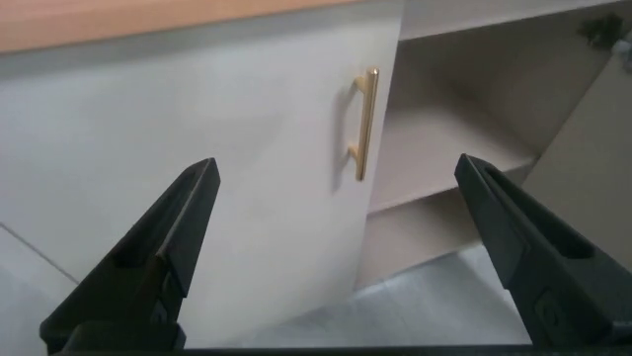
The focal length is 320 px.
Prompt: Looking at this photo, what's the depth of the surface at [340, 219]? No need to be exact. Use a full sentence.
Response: Seen from the camera, the surface at [340, 219] lies at a depth of 51 cm.

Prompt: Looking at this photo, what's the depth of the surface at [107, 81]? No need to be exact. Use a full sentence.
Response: Seen from the camera, the surface at [107, 81] lies at a depth of 24 cm.

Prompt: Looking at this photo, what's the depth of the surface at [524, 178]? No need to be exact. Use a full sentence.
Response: Seen from the camera, the surface at [524, 178] lies at a depth of 65 cm.

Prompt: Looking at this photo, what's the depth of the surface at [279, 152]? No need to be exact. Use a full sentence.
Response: Seen from the camera, the surface at [279, 152] lies at a depth of 36 cm.

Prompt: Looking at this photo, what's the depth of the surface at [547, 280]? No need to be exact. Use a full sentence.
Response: Seen from the camera, the surface at [547, 280] lies at a depth of 7 cm.

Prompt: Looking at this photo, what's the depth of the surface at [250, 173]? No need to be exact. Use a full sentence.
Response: Seen from the camera, the surface at [250, 173] lies at a depth of 37 cm.

